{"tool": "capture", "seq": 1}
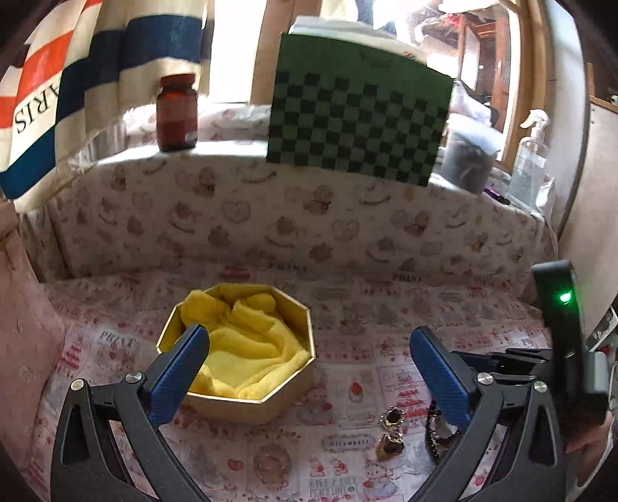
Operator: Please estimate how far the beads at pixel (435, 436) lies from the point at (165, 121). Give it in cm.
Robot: Close to 42.6cm.
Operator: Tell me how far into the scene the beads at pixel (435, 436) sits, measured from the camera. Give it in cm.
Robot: Close to 13.6cm.
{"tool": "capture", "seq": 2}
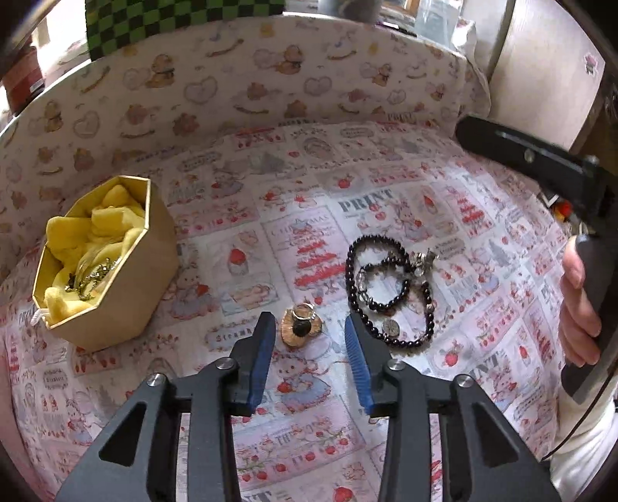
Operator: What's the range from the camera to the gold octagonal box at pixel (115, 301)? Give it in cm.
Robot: I'd say 8.8cm.
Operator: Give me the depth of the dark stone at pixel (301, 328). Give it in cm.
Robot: Somewhere near 12.9cm.
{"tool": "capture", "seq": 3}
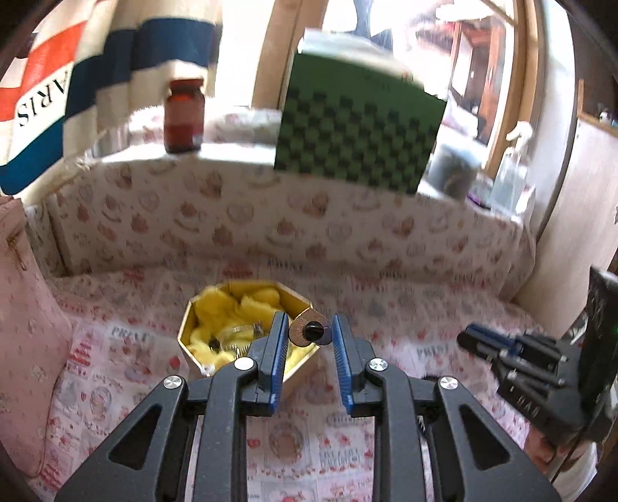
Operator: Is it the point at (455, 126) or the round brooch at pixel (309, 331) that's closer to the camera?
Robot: The round brooch at pixel (309, 331) is nearer the lens.
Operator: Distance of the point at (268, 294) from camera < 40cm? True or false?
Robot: True
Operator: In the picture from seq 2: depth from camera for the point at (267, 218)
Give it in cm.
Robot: Estimated at 17.2cm.
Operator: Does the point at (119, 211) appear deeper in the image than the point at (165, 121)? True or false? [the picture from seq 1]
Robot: True
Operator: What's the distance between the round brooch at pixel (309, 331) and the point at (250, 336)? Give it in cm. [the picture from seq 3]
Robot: It's about 12.2cm.
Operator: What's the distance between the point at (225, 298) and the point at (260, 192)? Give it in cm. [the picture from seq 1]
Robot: It's about 12.1cm.
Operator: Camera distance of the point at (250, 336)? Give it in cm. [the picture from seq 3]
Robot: It's about 21.5cm away.
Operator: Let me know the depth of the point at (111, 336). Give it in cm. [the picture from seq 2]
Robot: Around 9.6cm.
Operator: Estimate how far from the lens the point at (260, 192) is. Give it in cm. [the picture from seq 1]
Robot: Around 25.4cm.
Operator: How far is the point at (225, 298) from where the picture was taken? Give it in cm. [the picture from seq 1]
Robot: About 21.7cm from the camera.
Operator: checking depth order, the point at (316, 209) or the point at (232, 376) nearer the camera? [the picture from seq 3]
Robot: It looks like the point at (232, 376) is nearer.
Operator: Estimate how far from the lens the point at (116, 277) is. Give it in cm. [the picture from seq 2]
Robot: 8.7cm from the camera.
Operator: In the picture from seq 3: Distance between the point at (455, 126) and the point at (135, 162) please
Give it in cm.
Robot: ~61.3cm
